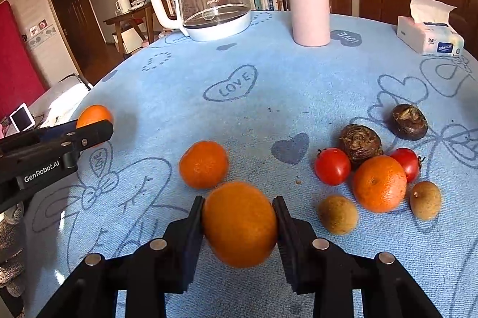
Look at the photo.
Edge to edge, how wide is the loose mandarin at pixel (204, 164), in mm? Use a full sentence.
From the image, the width of the loose mandarin at pixel (204, 164) is estimated at 39 mm.
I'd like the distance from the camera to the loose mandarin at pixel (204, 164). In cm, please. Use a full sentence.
Along the camera's viewing axis, the loose mandarin at pixel (204, 164) is 16.0 cm out.
